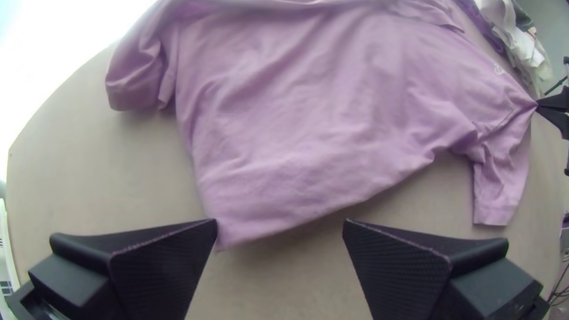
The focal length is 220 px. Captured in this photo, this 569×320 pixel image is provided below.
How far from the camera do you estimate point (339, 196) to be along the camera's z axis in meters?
0.134

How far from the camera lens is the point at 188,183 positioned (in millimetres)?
152

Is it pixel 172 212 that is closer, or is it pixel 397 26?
pixel 172 212

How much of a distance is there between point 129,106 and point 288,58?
149mm

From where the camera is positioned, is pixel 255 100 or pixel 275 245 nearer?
pixel 275 245

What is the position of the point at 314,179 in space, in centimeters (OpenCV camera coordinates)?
(1.8, 1.2, 13.4)

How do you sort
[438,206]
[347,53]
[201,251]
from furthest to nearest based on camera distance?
[347,53] > [438,206] > [201,251]

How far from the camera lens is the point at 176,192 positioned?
149 mm

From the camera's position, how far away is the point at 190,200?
0.148 m

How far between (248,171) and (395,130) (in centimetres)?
12.7

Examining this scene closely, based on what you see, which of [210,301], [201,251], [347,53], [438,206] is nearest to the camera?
[201,251]

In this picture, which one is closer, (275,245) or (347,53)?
(275,245)

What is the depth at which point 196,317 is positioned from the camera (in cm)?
12.2

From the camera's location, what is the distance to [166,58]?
166mm

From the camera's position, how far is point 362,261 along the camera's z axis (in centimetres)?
8.8

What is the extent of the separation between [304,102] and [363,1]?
0.652 feet

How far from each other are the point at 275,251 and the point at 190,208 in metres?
0.068

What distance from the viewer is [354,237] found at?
0.315 ft

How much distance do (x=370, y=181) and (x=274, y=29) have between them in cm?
17.2

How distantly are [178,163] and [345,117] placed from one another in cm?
13.5

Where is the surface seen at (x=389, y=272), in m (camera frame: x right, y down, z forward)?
(0.038, 0.040, 0.065)

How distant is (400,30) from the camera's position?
21.6 cm

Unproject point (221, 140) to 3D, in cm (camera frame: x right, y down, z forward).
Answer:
(-4.4, -1.4, 15.1)
